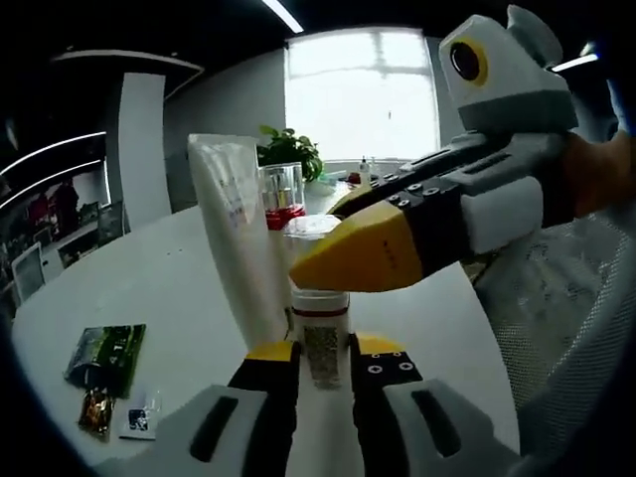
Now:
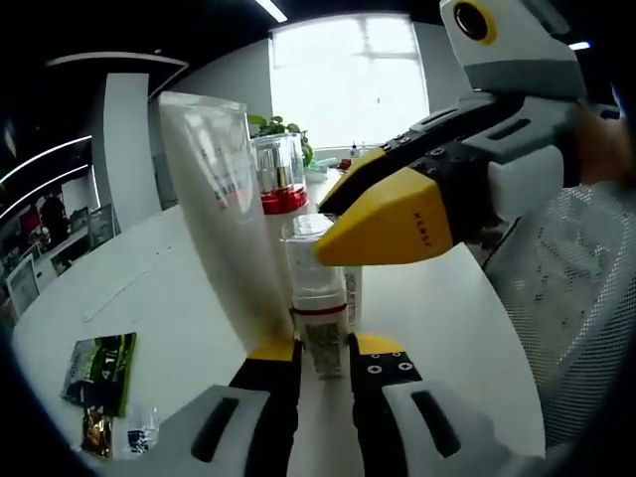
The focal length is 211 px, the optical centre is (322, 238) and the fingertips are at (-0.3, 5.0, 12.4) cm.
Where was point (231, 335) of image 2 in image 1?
[236, 333]
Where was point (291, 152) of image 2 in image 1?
[293, 177]
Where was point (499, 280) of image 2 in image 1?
[488, 295]
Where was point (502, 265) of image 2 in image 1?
[492, 281]
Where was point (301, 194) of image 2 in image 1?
[301, 213]
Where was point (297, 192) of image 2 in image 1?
[297, 211]
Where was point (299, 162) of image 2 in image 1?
[300, 185]
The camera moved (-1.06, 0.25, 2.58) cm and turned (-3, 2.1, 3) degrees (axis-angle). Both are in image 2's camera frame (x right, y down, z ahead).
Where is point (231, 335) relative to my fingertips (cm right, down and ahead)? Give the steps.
Match in image 1: (236, 333)
Lens distortion: too large to triangulate
Estimated depth ≈ 18.0 cm
Right of the camera ≈ -9.1 cm
Down from the camera ≈ 9.6 cm
Offset = (right, down, depth) - fingertips = (-9.1, 9.6, 18.0) - (-0.3, 5.0, 12.4) = (-8.8, 4.6, 5.6) cm
Between the fingers? no
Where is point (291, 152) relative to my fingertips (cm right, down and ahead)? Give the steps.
Match in image 1: (293, 177)
Lens distortion: too large to triangulate
Estimated depth ≈ 13.2 cm
Right of the camera ≈ -2.1 cm
Down from the camera ≈ -5.8 cm
Offset = (right, down, depth) - fingertips = (-2.1, -5.8, 13.2) - (-0.3, 5.0, 12.4) = (-1.8, -10.8, 0.8) cm
Between the fingers? no
